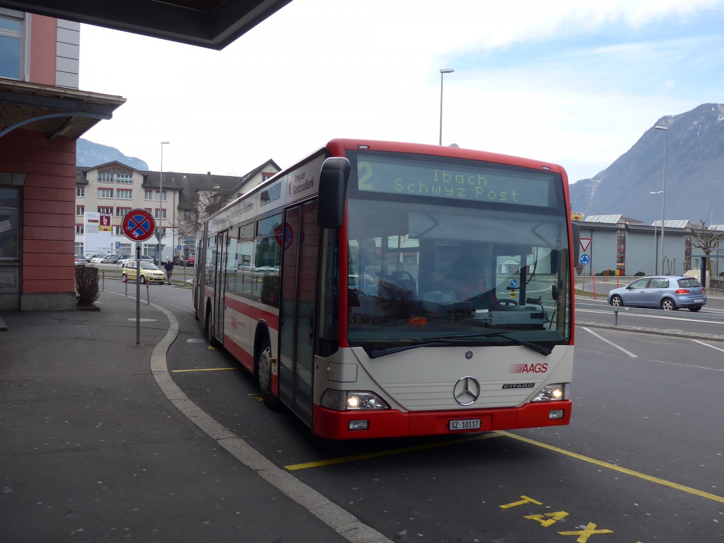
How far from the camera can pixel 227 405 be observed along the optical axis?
8.43m

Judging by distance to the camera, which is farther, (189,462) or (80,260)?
(80,260)

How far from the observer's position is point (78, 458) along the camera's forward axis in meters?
6.00

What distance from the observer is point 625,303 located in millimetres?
29750

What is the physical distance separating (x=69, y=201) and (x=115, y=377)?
10.6m

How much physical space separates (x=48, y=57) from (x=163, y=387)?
41.5 ft

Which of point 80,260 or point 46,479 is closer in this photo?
point 46,479

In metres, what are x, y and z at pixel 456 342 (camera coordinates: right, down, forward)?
(0.80, 0.61, 5.69)

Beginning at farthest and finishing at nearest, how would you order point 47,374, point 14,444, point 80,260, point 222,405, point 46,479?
point 80,260 → point 47,374 → point 222,405 → point 14,444 → point 46,479

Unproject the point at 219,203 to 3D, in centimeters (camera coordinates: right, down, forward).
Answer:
(-1184, -566, 5581)

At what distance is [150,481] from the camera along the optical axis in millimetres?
5395

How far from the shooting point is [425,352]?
562 cm

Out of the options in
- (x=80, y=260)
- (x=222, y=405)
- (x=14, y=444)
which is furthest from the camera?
(x=80, y=260)

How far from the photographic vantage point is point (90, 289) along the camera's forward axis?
19.9 m

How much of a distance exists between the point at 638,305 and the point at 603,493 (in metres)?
26.1

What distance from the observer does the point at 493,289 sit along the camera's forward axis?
589 centimetres

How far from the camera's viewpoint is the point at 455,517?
15.3ft

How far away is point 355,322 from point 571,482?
2219 mm

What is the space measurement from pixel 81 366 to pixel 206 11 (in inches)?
252

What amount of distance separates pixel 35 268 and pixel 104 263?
58.1m

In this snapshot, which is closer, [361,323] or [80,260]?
[361,323]

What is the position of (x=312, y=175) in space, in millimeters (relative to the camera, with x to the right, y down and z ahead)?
(-466, -912, 6348)

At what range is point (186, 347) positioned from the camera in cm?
1377
